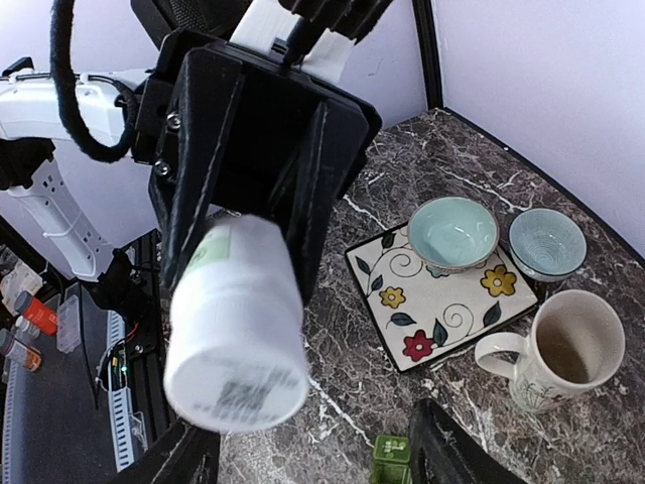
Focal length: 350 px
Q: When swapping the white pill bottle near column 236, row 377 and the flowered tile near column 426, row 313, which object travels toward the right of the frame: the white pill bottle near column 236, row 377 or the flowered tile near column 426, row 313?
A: The white pill bottle
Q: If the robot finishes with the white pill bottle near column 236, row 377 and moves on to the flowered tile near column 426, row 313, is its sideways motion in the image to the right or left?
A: Right
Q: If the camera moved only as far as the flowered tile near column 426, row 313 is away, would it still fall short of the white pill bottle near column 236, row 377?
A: No
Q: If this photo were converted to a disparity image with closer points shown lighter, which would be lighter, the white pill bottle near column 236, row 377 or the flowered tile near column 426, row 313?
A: The white pill bottle
